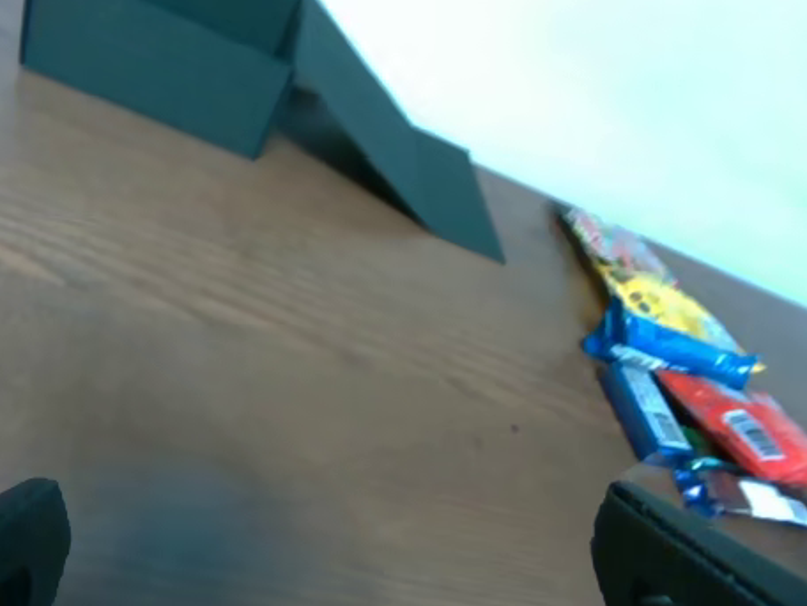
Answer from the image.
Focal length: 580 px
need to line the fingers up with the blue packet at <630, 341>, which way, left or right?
right
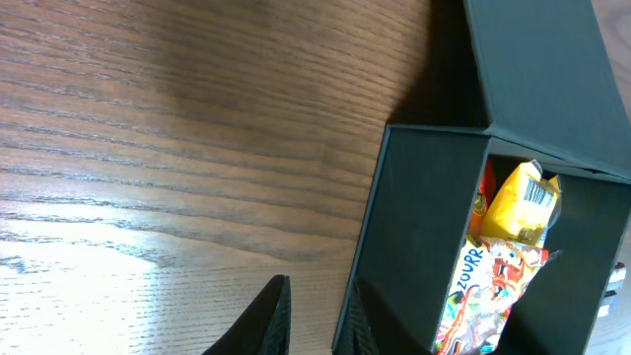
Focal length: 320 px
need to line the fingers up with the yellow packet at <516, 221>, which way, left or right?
right
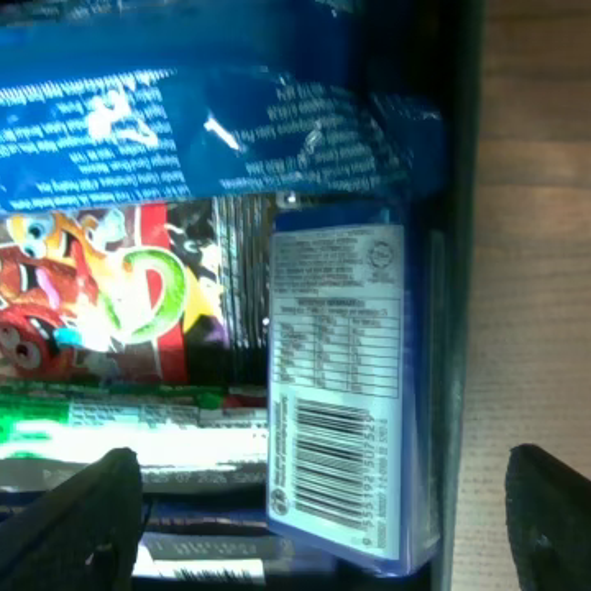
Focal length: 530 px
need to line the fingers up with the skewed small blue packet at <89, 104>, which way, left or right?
left
